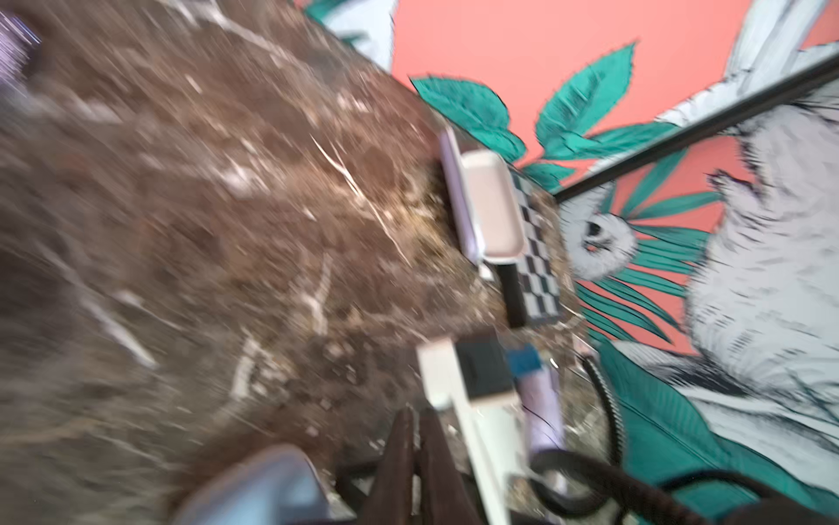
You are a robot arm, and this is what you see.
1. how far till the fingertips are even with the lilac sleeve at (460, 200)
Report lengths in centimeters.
about 31.7 centimeters
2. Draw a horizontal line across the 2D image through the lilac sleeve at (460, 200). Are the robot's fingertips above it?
no
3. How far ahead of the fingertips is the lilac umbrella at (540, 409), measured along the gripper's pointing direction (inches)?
about 8.0 inches
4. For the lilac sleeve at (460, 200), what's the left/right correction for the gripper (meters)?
0.064 meters right
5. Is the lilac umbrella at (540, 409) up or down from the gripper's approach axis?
down
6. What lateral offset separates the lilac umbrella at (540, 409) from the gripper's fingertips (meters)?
0.173 meters right
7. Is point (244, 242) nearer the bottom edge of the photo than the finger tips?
no
